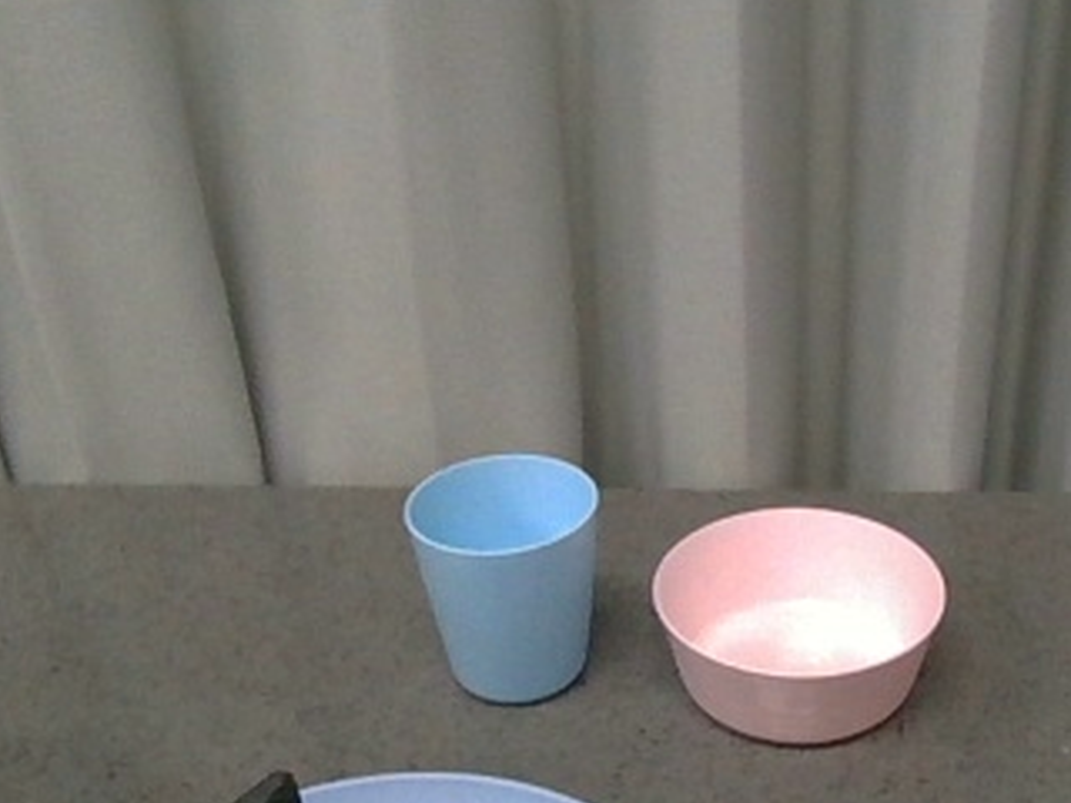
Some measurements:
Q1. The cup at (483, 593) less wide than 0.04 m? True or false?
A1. false

